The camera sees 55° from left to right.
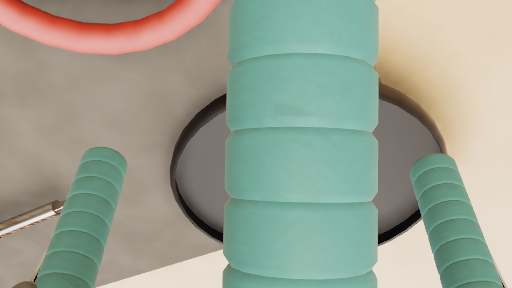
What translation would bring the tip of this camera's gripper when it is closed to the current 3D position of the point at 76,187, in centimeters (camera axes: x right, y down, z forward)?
(-5.4, 2.7, 0.5)

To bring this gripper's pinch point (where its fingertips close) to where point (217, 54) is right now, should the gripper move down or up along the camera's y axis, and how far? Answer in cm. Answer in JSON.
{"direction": "up", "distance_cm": 3.9}

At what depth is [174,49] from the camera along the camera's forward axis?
29.0 cm

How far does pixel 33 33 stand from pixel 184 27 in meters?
0.077

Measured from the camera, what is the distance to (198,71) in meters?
0.301

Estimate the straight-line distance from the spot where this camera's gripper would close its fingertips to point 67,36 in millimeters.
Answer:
161

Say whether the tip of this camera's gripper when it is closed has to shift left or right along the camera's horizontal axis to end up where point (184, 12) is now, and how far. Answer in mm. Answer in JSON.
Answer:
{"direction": "left", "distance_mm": 39}

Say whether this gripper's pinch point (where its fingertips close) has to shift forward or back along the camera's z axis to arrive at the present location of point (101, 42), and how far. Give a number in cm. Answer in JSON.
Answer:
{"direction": "forward", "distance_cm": 12.1}

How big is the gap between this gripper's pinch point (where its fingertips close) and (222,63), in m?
0.172

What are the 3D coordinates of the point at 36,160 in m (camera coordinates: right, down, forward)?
(-0.163, 0.012, 0.363)

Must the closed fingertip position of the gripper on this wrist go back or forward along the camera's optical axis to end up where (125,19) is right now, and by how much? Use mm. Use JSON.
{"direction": "forward", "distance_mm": 146}

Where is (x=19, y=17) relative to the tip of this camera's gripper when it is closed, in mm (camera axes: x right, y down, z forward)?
(-122, -48, 113)

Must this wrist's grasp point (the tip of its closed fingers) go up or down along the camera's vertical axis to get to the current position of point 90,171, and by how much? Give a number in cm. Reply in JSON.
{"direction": "down", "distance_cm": 2.3}

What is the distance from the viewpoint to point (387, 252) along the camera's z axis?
475mm

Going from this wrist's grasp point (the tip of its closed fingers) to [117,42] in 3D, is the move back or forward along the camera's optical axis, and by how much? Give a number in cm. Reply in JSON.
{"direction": "forward", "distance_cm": 12.0}

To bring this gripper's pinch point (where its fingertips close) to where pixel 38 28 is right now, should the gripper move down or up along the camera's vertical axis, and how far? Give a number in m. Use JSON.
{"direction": "up", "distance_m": 0.043}

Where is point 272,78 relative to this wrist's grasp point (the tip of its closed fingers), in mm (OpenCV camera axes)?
(-3, 10, -91)

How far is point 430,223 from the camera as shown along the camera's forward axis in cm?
13.3
